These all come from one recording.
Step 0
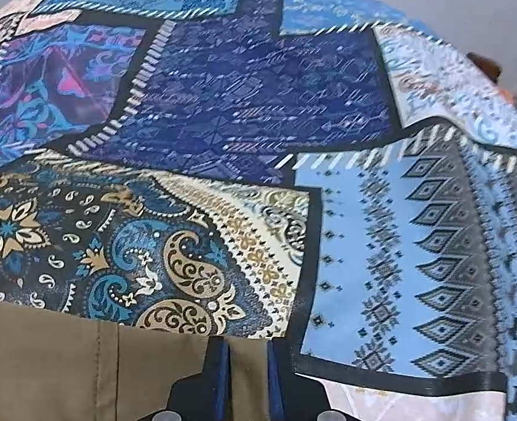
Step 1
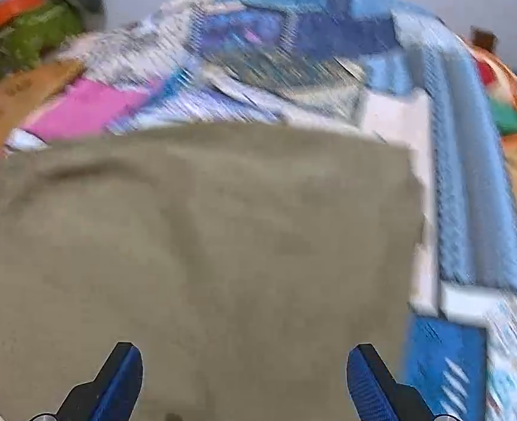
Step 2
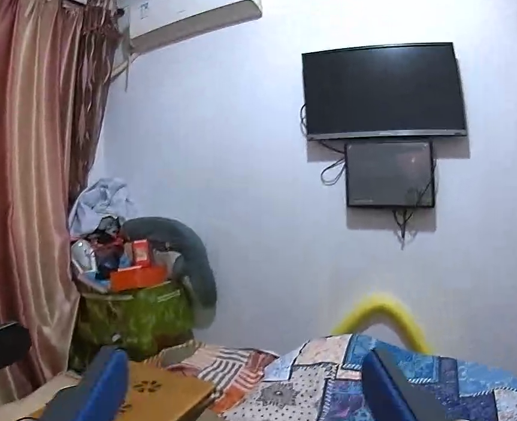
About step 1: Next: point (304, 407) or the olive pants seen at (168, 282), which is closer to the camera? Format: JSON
{"value": "point (304, 407)"}

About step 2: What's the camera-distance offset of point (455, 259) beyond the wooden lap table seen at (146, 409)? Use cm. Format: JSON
{"value_cm": 68.8}

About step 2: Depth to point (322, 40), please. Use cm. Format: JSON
{"value_cm": 171.0}

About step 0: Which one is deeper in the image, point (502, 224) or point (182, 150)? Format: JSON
{"value": "point (182, 150)"}

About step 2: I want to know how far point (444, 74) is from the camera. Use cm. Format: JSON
{"value_cm": 141.8}

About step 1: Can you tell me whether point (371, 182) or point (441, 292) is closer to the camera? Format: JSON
{"value": "point (441, 292)"}

